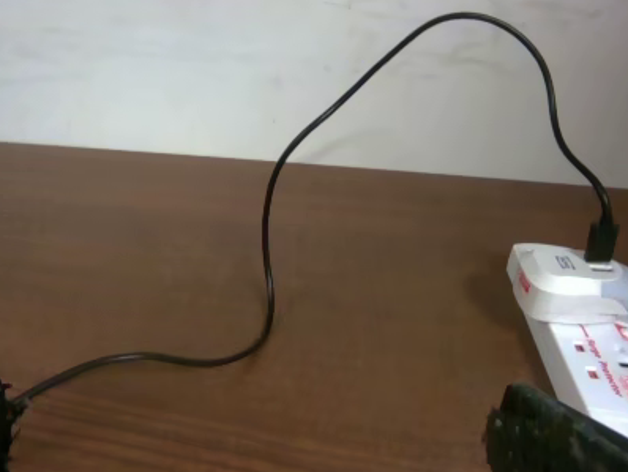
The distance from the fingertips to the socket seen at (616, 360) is 0.308 metres.
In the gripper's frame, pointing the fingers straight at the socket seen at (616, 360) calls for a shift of 0.217 metres to the right and 0.135 metres down.
